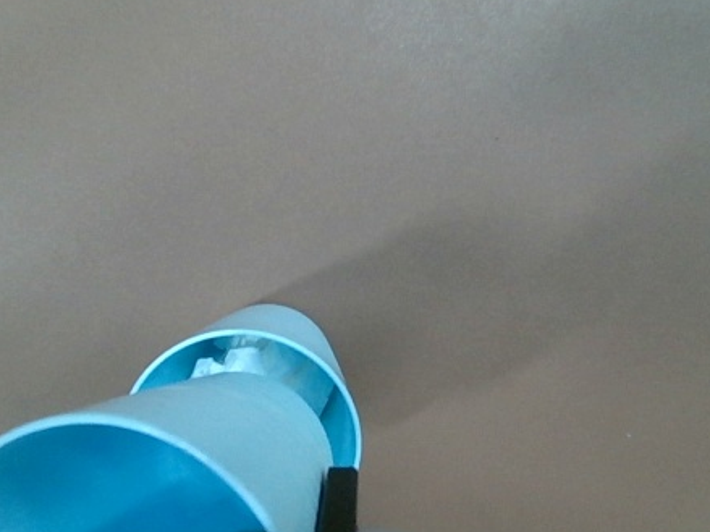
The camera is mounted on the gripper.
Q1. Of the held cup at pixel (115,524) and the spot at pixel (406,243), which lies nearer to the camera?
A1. held cup at pixel (115,524)

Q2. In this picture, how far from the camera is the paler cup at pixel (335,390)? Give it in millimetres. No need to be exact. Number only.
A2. 267

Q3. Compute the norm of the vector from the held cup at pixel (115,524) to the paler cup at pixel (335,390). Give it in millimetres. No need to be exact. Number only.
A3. 114

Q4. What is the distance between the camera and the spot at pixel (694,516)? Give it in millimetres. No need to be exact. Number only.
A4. 287

